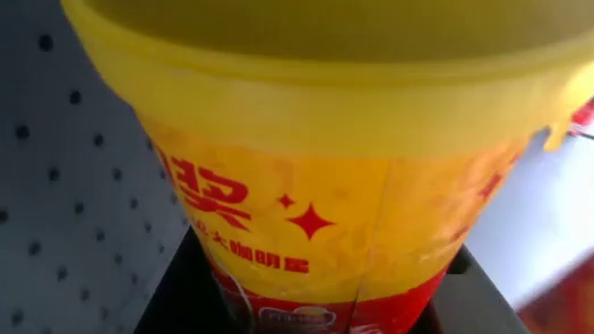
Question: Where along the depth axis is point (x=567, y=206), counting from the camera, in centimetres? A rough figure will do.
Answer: 34

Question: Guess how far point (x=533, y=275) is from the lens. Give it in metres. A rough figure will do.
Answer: 0.29

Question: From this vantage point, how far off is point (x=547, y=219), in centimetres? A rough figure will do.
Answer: 33

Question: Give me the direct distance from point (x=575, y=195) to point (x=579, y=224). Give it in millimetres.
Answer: 35

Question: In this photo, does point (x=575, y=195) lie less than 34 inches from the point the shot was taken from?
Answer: Yes

